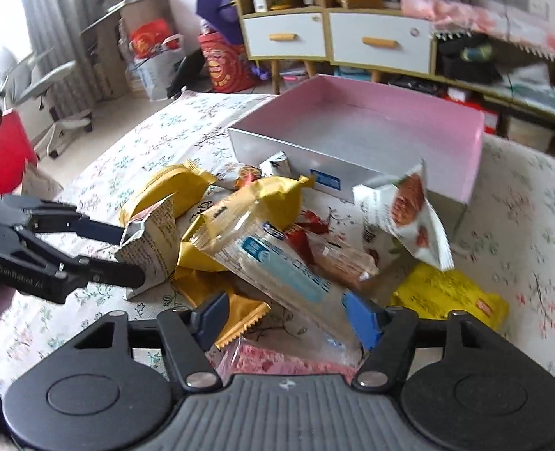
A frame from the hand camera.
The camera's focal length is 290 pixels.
Distance from camera to the yellow packet at (x=448, y=293): does it exceed 8.3 centimetres? Format: JSON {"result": true}
Which sits in front relative to the camera, the pink packet at (x=281, y=359) or the spot at (x=387, y=366)? Format: JSON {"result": "spot at (x=387, y=366)"}
what depth is the spot at (x=87, y=131) at
Report lengths in cm. Format: JSON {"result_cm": 153.6}
What's the depth to the spot at (x=216, y=22)? Report lengths in cm. Format: JSON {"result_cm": 105.7}
Please report the distance between the lens and the spot at (x=99, y=67). Report lengths in cm. Format: JSON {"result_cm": 176.5}
What is the depth value of the spot at (x=338, y=107)? Report lengths in cm. Format: JSON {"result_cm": 39.2}
how far away is the spot at (x=387, y=366) from the spot at (x=259, y=231)
Report lengths in cm. Format: JSON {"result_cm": 12.4}
Does the gap between the lens and the spot at (x=259, y=231) exceed 42 centimetres? Format: JSON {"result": false}
